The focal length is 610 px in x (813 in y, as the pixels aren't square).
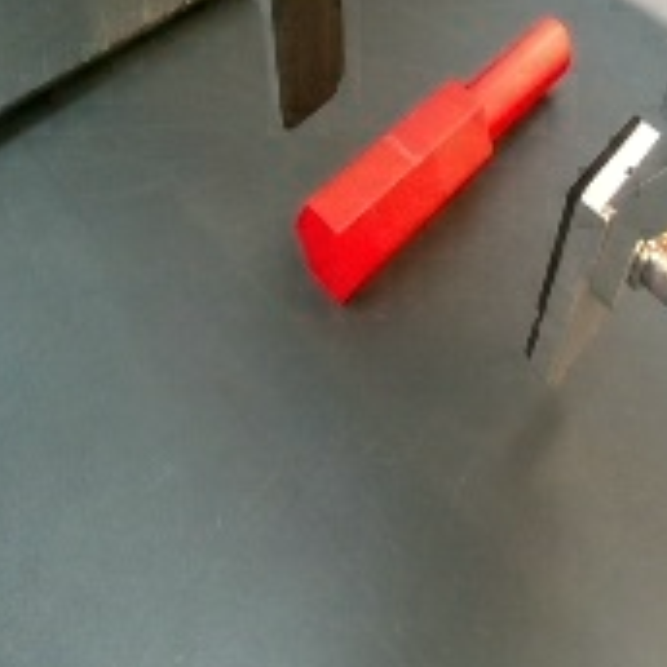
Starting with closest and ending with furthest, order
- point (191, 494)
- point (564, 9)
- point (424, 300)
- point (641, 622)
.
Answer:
point (641, 622)
point (191, 494)
point (424, 300)
point (564, 9)

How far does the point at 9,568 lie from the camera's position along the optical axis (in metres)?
0.13

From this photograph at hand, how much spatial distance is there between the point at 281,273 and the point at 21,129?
10.1cm

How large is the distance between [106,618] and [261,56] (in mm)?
148

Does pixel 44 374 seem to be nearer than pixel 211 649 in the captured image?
No

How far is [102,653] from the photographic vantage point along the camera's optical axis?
0.12 meters

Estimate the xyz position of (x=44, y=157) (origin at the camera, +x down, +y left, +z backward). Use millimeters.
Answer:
(-41, 90, -195)

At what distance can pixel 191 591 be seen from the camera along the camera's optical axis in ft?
0.41

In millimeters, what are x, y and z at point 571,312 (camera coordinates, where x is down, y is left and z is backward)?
(-3, -46, -114)

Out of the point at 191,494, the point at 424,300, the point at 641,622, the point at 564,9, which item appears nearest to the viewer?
the point at 641,622

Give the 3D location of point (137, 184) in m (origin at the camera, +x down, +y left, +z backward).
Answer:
(-0.034, 0.058, -0.186)

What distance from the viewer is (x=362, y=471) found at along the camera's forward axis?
13.6 centimetres

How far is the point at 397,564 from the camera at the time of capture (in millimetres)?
125

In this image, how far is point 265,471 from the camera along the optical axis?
0.452 ft

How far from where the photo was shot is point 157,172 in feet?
0.62

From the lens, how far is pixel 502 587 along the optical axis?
0.12 m

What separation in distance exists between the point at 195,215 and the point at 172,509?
7.0cm

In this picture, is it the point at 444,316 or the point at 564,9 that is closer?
the point at 444,316

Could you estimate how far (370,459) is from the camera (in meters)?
0.14

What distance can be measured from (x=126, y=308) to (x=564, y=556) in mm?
117

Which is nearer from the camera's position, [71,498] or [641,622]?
[641,622]

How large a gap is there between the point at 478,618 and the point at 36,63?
181mm
